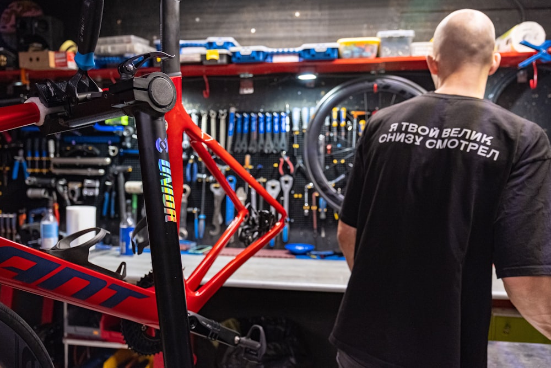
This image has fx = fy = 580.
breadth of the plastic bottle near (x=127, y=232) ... 6.0 centimeters
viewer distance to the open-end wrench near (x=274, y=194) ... 272.3 centimeters
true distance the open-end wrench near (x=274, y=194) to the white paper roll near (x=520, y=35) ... 125.7 centimeters
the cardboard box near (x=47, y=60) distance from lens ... 254.9 centimeters
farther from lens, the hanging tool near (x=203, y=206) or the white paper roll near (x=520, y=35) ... the hanging tool
